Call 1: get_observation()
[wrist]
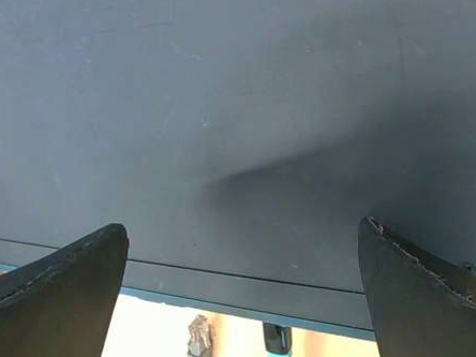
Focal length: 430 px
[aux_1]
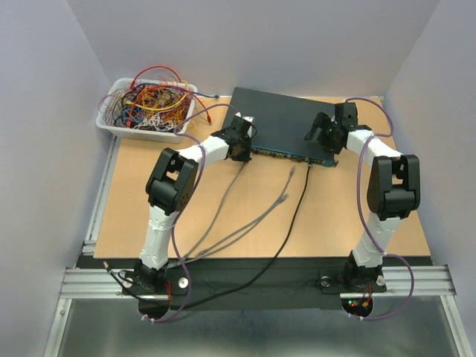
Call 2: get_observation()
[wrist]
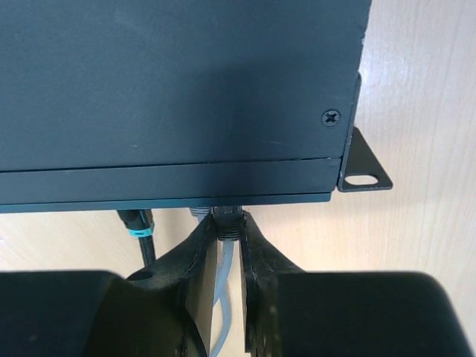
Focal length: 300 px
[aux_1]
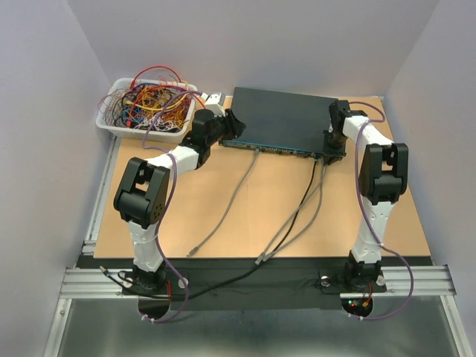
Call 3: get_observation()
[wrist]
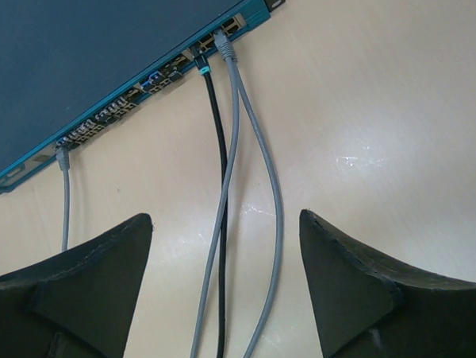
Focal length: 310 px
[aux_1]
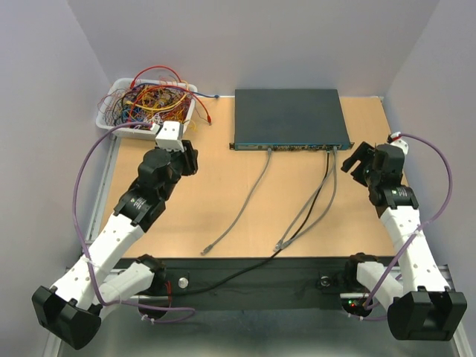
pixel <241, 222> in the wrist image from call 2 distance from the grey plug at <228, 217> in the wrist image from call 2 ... 0.3 inches
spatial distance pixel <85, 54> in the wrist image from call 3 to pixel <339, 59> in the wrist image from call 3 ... 11.3 inches
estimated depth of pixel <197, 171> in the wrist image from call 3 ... 13.9 inches
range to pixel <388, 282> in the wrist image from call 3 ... 2.7 inches
